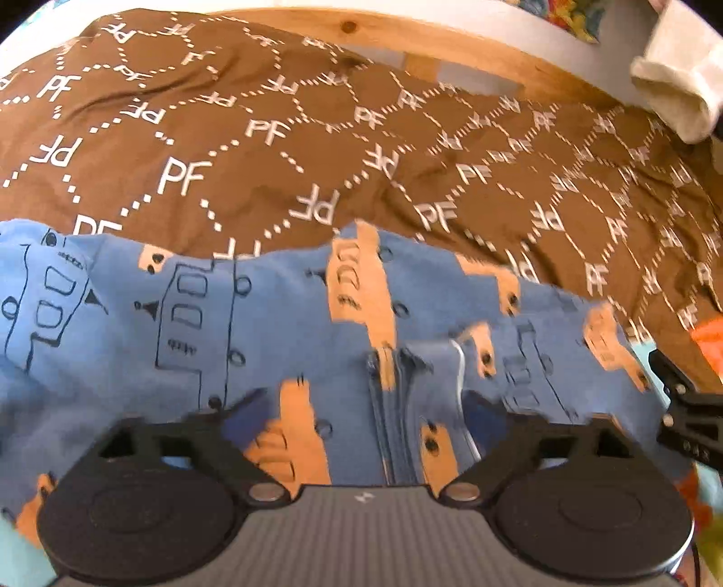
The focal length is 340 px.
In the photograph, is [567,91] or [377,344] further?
[567,91]

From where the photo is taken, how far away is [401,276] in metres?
0.21

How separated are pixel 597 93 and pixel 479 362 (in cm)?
54.9

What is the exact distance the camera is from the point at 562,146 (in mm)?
350

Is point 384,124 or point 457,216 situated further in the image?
point 384,124

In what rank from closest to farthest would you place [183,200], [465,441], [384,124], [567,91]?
[465,441] → [183,200] → [384,124] → [567,91]

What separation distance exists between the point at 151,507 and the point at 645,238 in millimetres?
426

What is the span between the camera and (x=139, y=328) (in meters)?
0.13

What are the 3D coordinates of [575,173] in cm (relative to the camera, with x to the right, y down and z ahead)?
(25.0, -16.7, 31.9)

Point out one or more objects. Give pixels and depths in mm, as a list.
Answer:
- brown cover [271,136]: 218 mm
- pants [190,316]: 150 mm

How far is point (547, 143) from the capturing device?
1.149ft

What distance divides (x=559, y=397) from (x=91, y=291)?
0.26 meters

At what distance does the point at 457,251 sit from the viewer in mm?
234

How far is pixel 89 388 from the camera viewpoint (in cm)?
10.1

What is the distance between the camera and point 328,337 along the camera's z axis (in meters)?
0.18

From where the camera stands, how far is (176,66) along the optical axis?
19.8 centimetres

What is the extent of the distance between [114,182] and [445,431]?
0.24 m

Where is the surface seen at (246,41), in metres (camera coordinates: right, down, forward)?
(-0.119, -0.273, 0.239)
